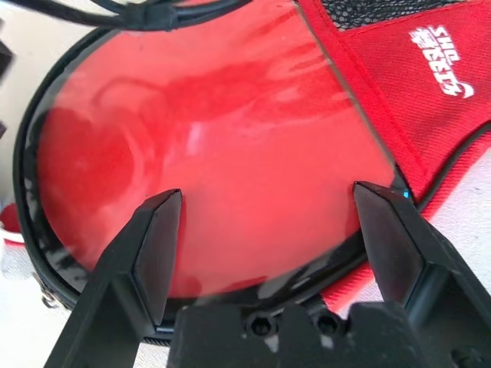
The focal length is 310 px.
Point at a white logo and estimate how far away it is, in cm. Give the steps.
Location: (435, 42)
Edges: (431, 69), (457, 53)
Size in the image = sqrt((457 - 431)^2 + (69 - 53)^2) = 31 px
Actual size ≈ 1.5 cm
Distance from the camera = focal length * actual size / size in the image = 310 * 1.5 / 31 = 15.0 cm
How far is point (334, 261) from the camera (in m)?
0.123
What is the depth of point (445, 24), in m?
0.154
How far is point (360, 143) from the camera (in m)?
0.144
